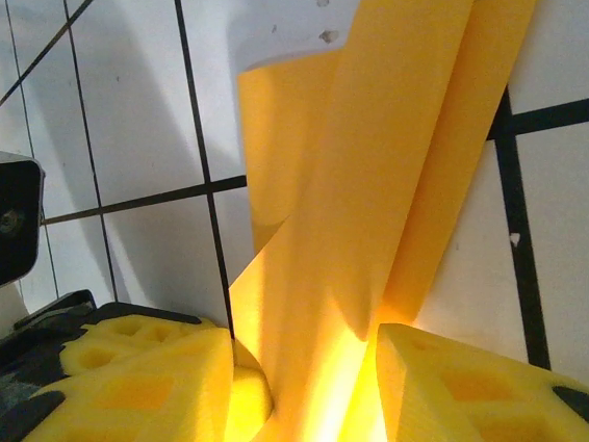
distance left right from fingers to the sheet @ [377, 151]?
right by 0.016 m
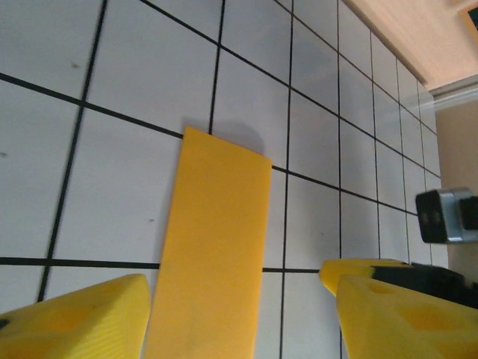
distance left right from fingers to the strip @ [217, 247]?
left by 0.018 m
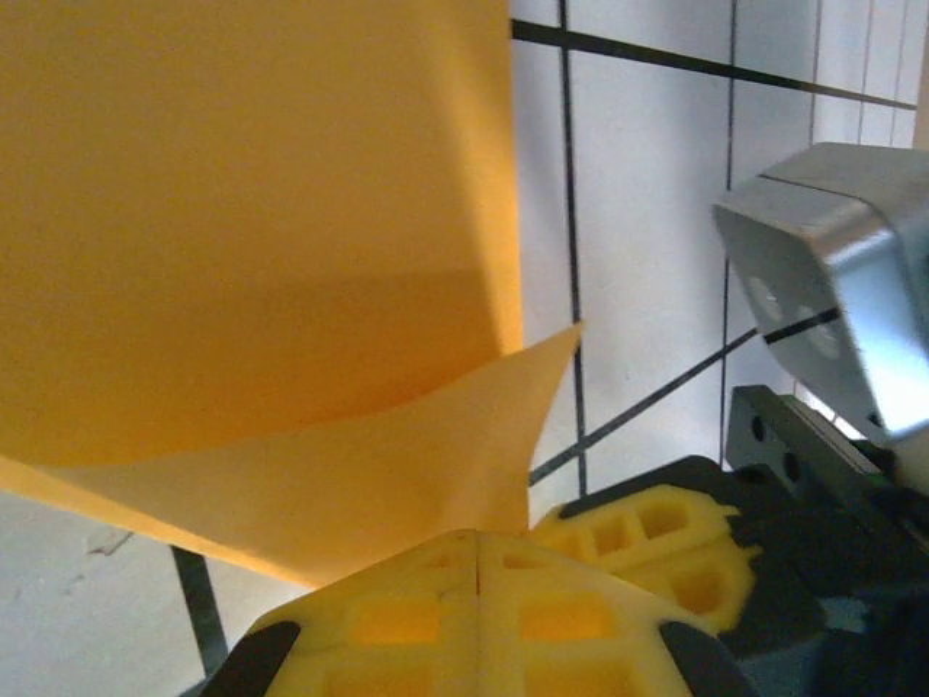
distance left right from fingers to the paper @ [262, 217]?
left by 0.031 m
